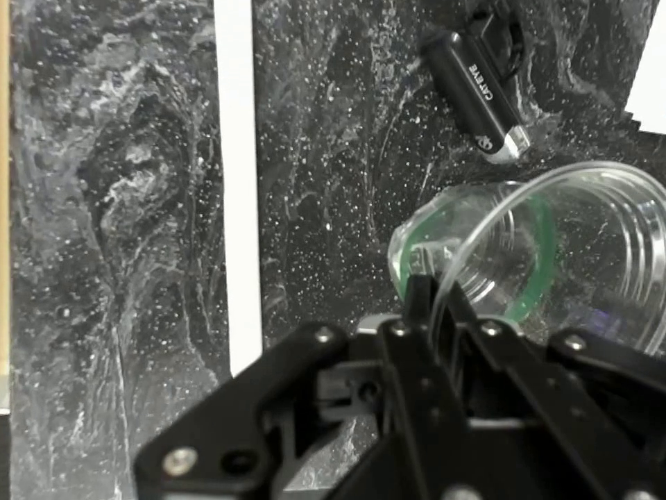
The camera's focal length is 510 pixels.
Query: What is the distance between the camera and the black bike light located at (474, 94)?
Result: Roughly 11.0 in from the viewpoint.
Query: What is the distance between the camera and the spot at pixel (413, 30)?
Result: Roughly 11.4 in from the viewpoint.
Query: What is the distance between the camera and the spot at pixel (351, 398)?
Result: Roughly 4.8 in from the viewpoint.
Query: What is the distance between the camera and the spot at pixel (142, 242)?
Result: Roughly 11.1 in from the viewpoint.
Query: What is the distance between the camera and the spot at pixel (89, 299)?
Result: Roughly 11.2 in from the viewpoint.
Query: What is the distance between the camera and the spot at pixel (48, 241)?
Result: Roughly 10.6 in from the viewpoint.
